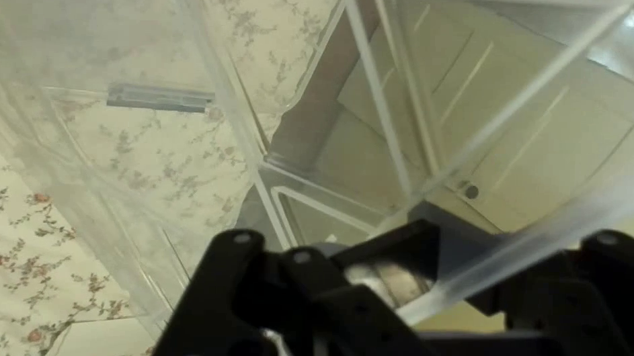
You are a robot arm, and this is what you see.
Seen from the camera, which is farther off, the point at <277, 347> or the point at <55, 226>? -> The point at <55, 226>.
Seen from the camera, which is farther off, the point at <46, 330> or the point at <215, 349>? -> The point at <46, 330>.
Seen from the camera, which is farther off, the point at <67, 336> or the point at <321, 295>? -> The point at <67, 336>.
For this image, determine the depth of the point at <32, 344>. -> 1.082 m.
